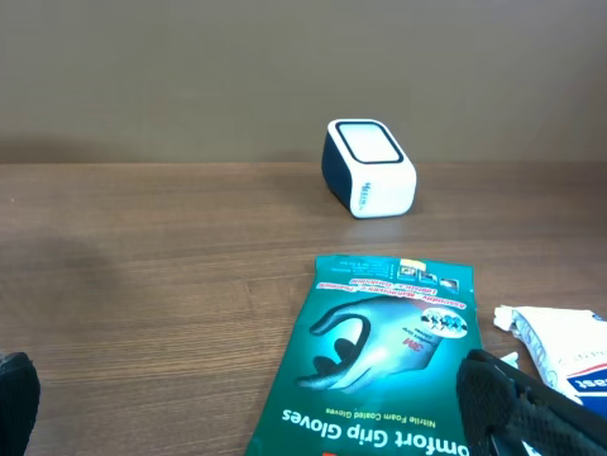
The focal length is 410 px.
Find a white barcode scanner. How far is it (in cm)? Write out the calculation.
Position in the image: (368, 170)
Opposite edges: (323, 168), (414, 168)
Apparent span = 414 - 323 = 91 px
Actual span ≈ 11.6 cm
Depth = focal length · actual span / apparent span = 410 · 11.6 / 91 = 52.3 cm
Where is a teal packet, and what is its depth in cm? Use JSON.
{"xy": [363, 394], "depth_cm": 26.5}
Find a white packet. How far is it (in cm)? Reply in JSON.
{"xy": [593, 362], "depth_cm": 27.9}
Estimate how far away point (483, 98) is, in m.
0.642
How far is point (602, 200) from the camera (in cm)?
60.8
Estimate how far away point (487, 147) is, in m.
0.696
